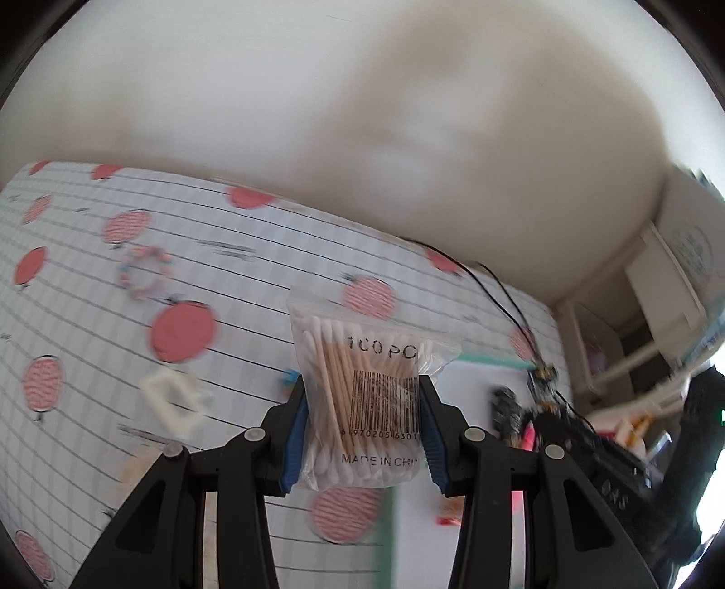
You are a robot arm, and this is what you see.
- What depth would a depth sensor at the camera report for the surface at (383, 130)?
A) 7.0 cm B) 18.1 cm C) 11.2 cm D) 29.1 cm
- D) 29.1 cm
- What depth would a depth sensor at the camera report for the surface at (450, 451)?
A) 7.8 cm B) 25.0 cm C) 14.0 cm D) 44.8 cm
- A) 7.8 cm
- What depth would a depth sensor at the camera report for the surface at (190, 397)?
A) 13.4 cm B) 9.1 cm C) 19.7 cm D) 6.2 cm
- C) 19.7 cm
